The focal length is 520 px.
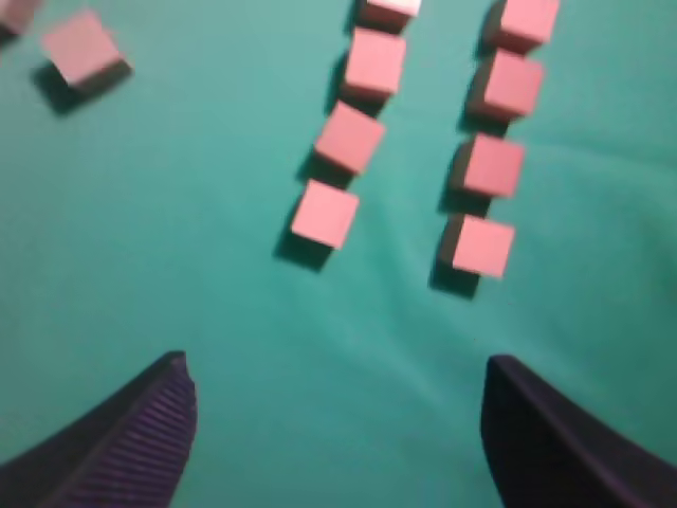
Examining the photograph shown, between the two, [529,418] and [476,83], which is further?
[476,83]

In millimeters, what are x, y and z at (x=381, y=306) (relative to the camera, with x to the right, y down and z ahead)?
(25, 44, 317)

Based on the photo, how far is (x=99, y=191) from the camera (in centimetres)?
29.7

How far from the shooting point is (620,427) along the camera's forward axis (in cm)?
33.5

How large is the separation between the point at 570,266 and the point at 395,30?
18.3 cm

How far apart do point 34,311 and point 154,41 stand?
16.7cm

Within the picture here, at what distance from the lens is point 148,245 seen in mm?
300

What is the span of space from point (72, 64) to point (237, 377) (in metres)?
0.19

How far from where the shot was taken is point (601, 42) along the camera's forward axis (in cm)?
33.6

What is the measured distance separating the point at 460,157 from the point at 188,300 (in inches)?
7.15

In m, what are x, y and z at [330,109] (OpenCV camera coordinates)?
(-0.006, -0.076, 0.313)

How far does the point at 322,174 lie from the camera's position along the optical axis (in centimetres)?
31.2

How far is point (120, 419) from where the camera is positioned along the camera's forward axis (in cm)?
8.5

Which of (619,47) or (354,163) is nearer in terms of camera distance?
(354,163)

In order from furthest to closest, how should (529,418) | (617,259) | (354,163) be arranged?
1. (617,259)
2. (354,163)
3. (529,418)

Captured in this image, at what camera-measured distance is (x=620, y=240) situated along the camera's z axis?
1.098 feet

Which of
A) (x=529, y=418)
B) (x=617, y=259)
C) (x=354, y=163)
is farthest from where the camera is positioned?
(x=617, y=259)

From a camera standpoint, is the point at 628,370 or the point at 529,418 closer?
the point at 529,418

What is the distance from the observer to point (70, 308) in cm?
29.5

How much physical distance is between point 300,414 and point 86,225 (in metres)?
0.17

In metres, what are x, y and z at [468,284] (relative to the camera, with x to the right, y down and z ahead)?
(0.079, 0.031, 0.323)

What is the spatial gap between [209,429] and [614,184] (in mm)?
292

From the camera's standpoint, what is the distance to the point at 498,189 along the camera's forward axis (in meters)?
0.30
